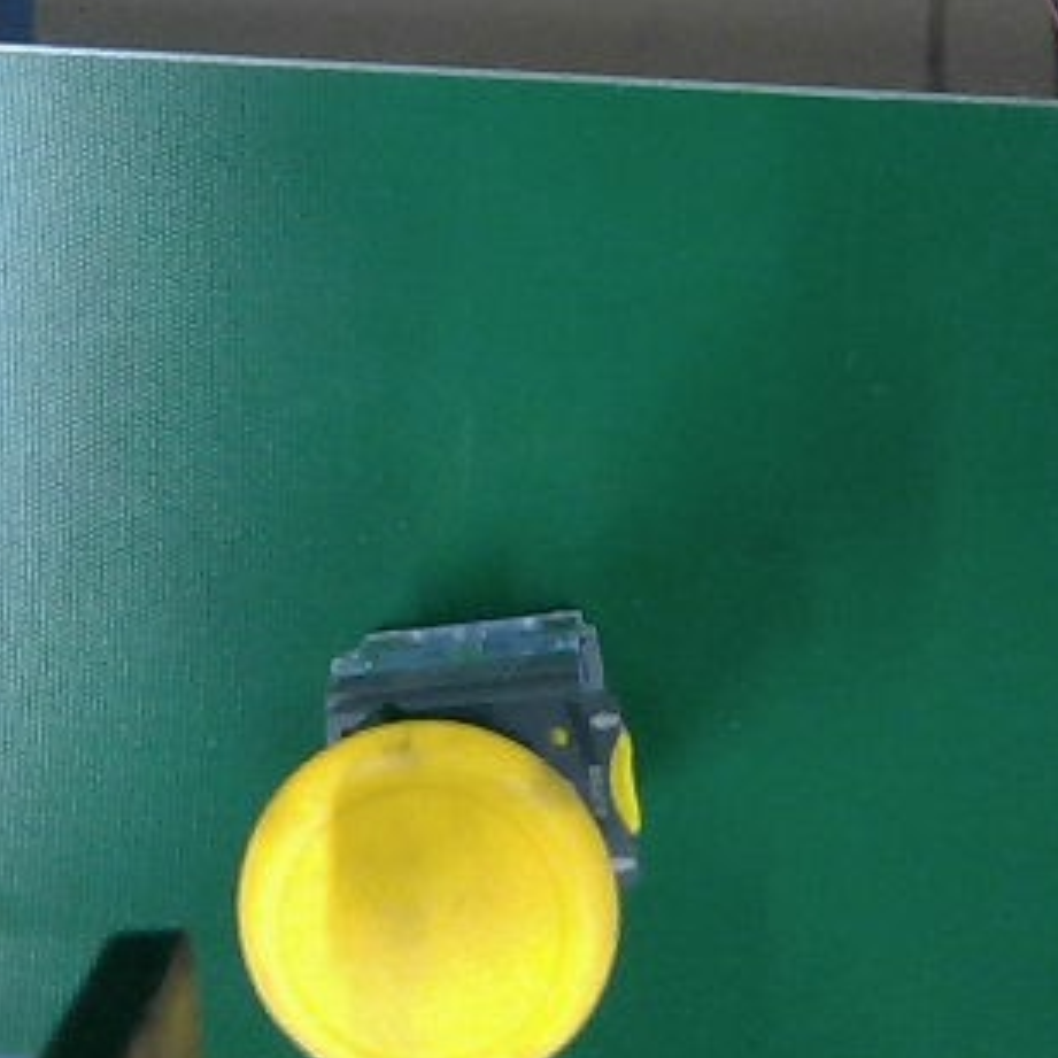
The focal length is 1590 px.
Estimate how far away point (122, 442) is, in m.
0.231
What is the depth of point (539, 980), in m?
0.166
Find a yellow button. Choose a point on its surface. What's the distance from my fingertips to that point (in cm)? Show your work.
Where the fingertips would meet: pixel (676, 967), depth ~ 16.0 cm
Yellow button: pixel (429, 887), depth ~ 16.6 cm
Forward = object depth - fingertip depth = 16.6 - 16.0 = 0.6 cm
Right of the fingertips ~ -2.5 cm
Down from the fingertips ~ -0.6 cm
Straight-line distance = sqrt(forward**2 + right**2 + down**2) = sqrt(0.6**2 + (-2.5)**2 + (-0.6)**2) = 2.6 cm
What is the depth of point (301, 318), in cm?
22.8
